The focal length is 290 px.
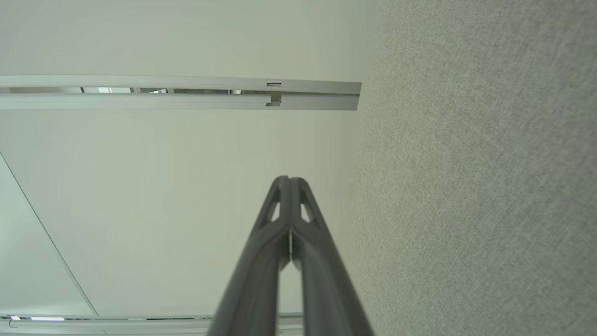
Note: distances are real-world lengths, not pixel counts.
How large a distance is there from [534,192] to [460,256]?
72mm

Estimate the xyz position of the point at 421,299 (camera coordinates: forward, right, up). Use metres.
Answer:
(0.251, 0.104, -0.112)

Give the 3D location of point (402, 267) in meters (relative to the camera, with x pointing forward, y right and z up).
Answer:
(0.284, 0.100, -0.096)

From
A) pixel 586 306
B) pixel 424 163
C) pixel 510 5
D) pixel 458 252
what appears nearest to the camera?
pixel 586 306

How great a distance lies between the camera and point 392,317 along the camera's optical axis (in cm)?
31.3

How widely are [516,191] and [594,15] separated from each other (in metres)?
0.084

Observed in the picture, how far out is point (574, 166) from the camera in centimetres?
12.5

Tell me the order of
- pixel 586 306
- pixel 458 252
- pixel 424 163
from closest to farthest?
pixel 586 306
pixel 458 252
pixel 424 163

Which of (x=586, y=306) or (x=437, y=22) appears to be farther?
(x=437, y=22)

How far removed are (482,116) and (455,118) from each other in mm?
24

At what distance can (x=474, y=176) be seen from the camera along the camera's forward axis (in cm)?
18.2

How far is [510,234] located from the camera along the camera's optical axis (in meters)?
0.158

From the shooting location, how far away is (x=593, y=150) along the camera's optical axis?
0.117 m

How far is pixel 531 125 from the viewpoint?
0.144 m

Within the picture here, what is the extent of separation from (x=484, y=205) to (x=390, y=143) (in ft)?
0.463

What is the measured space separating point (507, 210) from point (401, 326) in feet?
0.616

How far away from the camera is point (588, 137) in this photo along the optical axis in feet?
0.392

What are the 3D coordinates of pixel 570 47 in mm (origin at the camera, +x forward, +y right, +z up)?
(123, 117, 52)

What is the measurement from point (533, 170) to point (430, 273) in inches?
4.85

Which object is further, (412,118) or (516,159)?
(412,118)

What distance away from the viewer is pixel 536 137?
0.141 meters

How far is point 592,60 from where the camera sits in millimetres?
115
